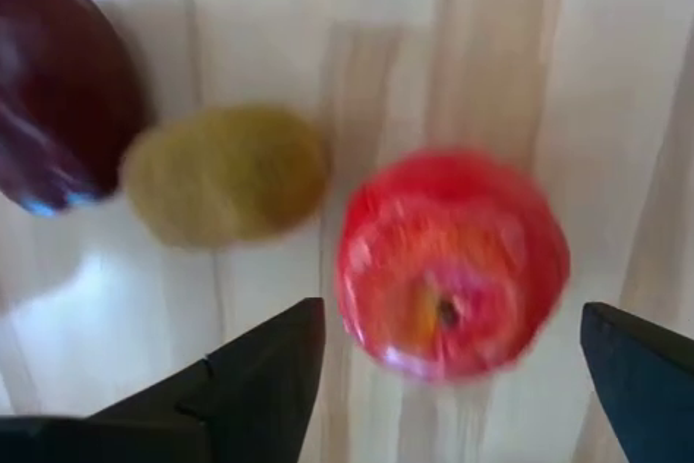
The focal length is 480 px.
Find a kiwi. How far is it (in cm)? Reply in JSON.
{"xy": [224, 176], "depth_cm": 15.8}
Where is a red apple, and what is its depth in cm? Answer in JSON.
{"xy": [451, 264], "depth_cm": 13.2}
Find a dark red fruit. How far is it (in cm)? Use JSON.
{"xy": [34, 93], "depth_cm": 15.8}
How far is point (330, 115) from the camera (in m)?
0.19
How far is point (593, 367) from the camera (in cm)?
10.2
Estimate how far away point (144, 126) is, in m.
0.20
